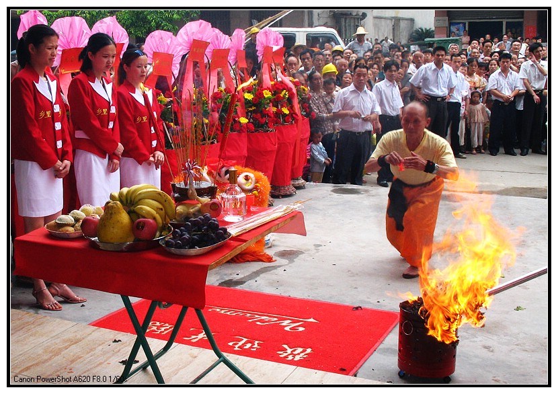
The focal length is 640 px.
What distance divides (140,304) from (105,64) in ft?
5.02

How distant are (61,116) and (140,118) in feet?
2.50

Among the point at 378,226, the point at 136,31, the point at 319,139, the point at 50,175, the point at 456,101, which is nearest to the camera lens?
the point at 50,175

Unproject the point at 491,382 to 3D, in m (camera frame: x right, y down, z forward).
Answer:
(1.01, 0.88, 3.01)

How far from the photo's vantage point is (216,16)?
43.3 ft

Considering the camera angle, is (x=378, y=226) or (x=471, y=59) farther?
(x=471, y=59)

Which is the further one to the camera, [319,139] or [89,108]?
[319,139]

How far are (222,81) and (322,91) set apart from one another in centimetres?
175

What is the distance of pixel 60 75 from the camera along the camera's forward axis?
15.5 feet

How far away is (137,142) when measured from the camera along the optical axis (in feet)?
14.8

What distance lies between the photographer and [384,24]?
497 inches

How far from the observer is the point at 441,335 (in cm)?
287

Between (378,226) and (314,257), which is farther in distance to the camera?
(378,226)

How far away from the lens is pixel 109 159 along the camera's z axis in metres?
4.30

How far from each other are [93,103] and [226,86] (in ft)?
7.60

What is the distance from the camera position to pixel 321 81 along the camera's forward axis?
7.85 metres

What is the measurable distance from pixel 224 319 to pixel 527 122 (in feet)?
26.2

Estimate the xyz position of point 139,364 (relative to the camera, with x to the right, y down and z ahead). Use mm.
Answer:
(-661, 795, 3014)

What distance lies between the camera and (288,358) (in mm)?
3211

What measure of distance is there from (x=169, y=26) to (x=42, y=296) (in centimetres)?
1128

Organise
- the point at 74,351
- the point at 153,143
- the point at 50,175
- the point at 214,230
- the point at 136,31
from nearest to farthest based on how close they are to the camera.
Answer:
the point at 214,230 < the point at 74,351 < the point at 50,175 < the point at 153,143 < the point at 136,31

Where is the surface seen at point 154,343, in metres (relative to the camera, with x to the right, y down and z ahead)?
(-0.62, 0.73, 3.18)

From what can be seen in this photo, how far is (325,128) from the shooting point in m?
7.77
